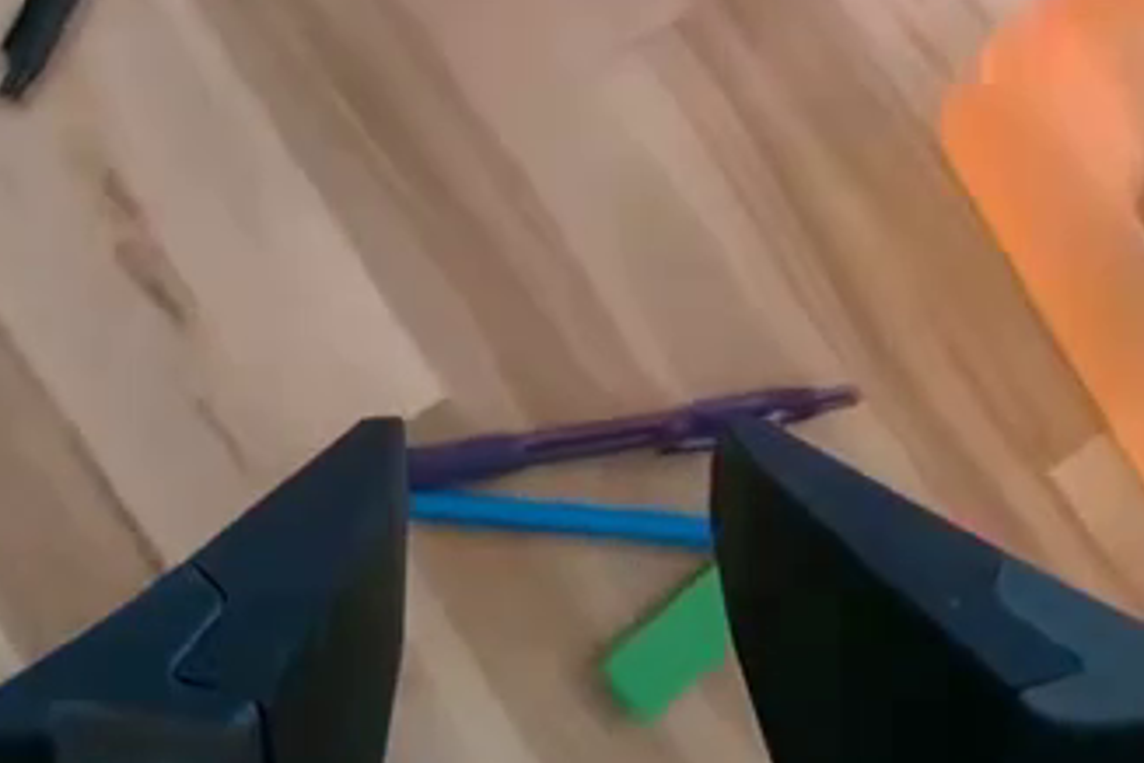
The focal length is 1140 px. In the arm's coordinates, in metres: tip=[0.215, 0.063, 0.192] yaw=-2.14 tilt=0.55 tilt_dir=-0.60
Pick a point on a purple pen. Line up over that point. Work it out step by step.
Purple pen: pixel (620, 439)
Where the gripper would land: (495, 474)
Gap right in the picture ≈ 0.035 m
Gap up in the picture ≈ 0.010 m
Picture right, in the arm's axes = (cos(yaw), sin(yaw)) = (cos(-2.14), sin(-2.14)) = (-0.539, -0.842)
Picture up, in the arm's axes = (-sin(yaw), cos(yaw)) = (0.842, -0.539)
Move = gap right · picture right + gap up · picture up = 0.035 · (-0.539, -0.842) + 0.010 · (0.842, -0.539) = (-0.010, -0.035) m
New position = tip + move = (0.215, 0.063) + (-0.010, -0.035) = (0.205, 0.028) m
Length of the move = √((-0.010)² + (-0.035)²) = 0.036 m
Already lined up (within 0.02 m)? 0.036 ≥ 0.02, so no
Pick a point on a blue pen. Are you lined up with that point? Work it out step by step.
Blue pen: pixel (547, 523)
Where the gripper would land: (495, 474)
Gap right in the picture ≈ 0.014 m
Gap up in the picture ≈ -0.012 m
Picture right, in the arm's axes = (cos(yaw), sin(yaw)) = (cos(-2.14), sin(-2.14)) = (-0.539, -0.842)
Picture up, in the arm's axes = (-sin(yaw), cos(yaw)) = (0.842, -0.539)
Move = gap right · picture right + gap up · picture up = 0.014 · (-0.539, -0.842) + (-0.012) · (0.842, -0.539) = (-0.018, -0.005) m
New position = tip + move = (0.215, 0.063) + (-0.018, -0.005) = (0.197, 0.058) m
Length of the move = √((-0.018)² + (-0.005)²) = 0.019 m
Lined up (within 0.02 m)? 0.019 < 0.02, so yes
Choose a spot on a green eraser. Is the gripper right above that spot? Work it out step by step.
Green eraser: pixel (659, 645)
Where the gripper would land: (495, 474)
Gap right in the picture ≈ 0.044 m
Gap up in the picture ≈ -0.045 m
Picture right, in the arm's axes = (cos(yaw), sin(yaw)) = (cos(-2.14), sin(-2.14)) = (-0.539, -0.842)
Picture up, in the arm's axes = (-sin(yaw), cos(yaw)) = (0.842, -0.539)
Move = gap right · picture right + gap up · picture up = 0.044 · (-0.539, -0.842) + (-0.045) · (0.842, -0.539) = (-0.062, -0.013) m
New position = tip + move = (0.215, 0.063) + (-0.062, -0.013) = (0.153, 0.050) m
Length of the move = √((-0.062)² + (-0.013)²) = 0.063 m
Lined up (within 0.02 m)? 0.063 ≥ 0.02, so no
